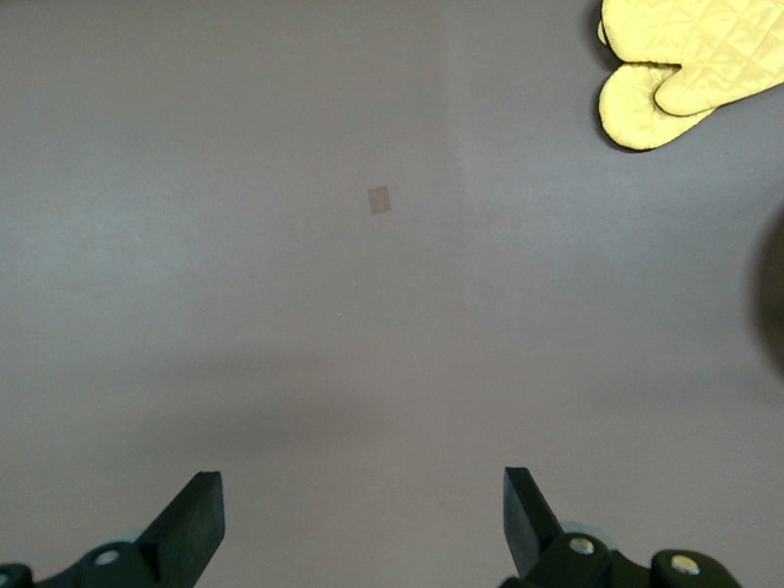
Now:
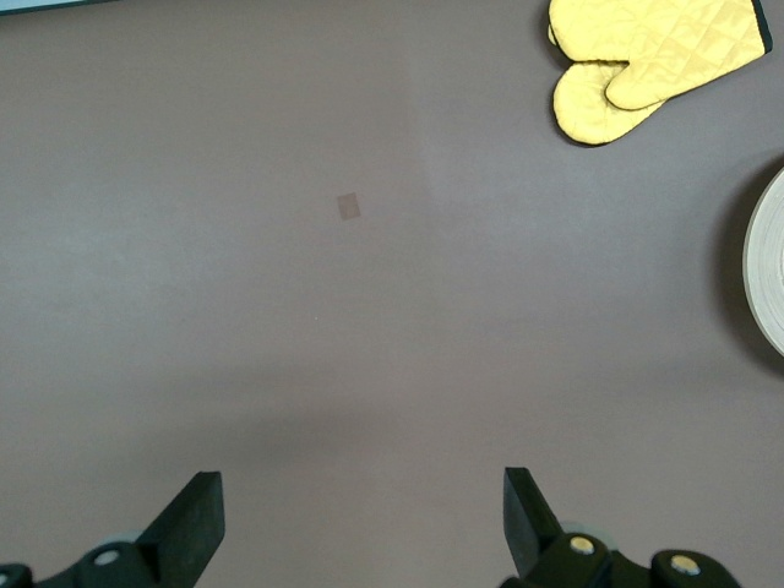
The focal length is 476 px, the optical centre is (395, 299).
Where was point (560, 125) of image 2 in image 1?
[604, 128]
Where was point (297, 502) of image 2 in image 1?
[308, 504]
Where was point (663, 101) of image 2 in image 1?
[714, 108]
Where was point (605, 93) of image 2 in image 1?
[654, 97]
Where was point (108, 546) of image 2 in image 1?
on the gripper
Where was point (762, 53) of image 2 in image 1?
out of view
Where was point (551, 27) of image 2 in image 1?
[603, 25]
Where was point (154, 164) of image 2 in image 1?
[180, 145]
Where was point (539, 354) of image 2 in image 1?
[568, 364]
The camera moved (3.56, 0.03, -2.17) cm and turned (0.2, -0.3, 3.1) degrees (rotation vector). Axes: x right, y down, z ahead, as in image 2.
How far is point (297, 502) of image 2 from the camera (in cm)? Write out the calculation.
Match in image 1: (308, 504)
Lens distortion: small
Without the rotation = (308, 504) rotated by (-0.2, 0.3, -3.1) degrees = (322, 510)
Shift in x = 322 - 297 = 25 px
Pixels from centre = 322 - 395 = -73 px
Depth = (focal length * move right - pixels from centre * move ahead) / shift = (476 * 3.56 - (-73) * (-2.17)) / 25 = (1694.56 - 158.41) / 25 = 1536.15 / 25 = 61.4 cm
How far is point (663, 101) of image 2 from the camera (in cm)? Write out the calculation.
Match in image 1: (714, 108)
Lens distortion: small
Without the rotation = (714, 108) rotated by (-0.2, 0.3, -3.1) degrees = (706, 92)
Shift in x = 706 - 663 = 43 px
Pixels from centre = 706 - 395 = 311 px
Depth = (focal length * move right - pixels from centre * move ahead) / shift = (476 * 3.56 - 311 * (-2.17)) / 43 = (1694.56 - (-674.87)) / 43 = 2369.43 / 43 = 55.1 cm
